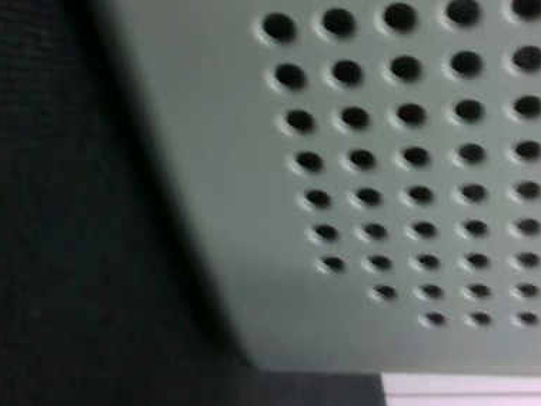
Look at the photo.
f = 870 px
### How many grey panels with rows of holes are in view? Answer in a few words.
just one

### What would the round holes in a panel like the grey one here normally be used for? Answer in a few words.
letting air or sound through

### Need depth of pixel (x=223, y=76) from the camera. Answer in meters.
about 0.152 m

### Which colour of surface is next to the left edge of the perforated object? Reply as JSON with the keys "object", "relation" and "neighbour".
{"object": "perforated object", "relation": "next to", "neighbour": "black surface"}

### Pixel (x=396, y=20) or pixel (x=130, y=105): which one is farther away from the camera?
pixel (x=130, y=105)

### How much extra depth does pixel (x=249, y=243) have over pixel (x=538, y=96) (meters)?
about 0.038 m

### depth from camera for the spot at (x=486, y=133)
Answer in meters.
about 0.151 m

